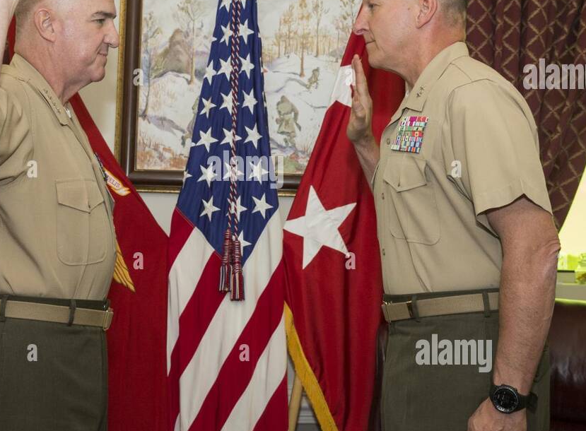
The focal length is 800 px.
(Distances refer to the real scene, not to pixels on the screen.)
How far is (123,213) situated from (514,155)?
1.72m

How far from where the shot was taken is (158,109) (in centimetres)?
343

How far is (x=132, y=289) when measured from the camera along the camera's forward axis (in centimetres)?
307

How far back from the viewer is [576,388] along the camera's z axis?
2.55 metres

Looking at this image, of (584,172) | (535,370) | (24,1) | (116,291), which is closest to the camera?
(535,370)

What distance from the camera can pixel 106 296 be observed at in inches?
84.9

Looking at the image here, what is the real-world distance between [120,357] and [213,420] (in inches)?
16.9

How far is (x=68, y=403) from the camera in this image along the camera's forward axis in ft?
6.35

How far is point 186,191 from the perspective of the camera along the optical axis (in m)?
3.18

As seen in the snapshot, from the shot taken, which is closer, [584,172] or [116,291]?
[116,291]

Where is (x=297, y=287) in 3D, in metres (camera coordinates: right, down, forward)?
(0.02, 0.28, 3.15)

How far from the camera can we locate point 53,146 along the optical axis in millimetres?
1988

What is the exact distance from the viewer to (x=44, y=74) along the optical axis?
7.16ft

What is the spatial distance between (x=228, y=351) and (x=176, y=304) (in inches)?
10.7

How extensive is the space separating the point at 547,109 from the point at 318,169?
1035mm

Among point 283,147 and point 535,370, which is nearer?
point 535,370

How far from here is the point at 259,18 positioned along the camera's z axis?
349 centimetres

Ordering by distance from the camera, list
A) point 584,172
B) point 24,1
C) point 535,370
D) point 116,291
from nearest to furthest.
1. point 535,370
2. point 24,1
3. point 116,291
4. point 584,172

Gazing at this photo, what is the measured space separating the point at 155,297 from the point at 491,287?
1.57 meters

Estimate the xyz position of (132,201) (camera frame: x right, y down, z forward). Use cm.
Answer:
(-63, -6, 311)

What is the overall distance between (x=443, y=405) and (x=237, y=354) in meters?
1.34

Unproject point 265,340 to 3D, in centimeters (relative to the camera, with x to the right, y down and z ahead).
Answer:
(-11, 49, 313)
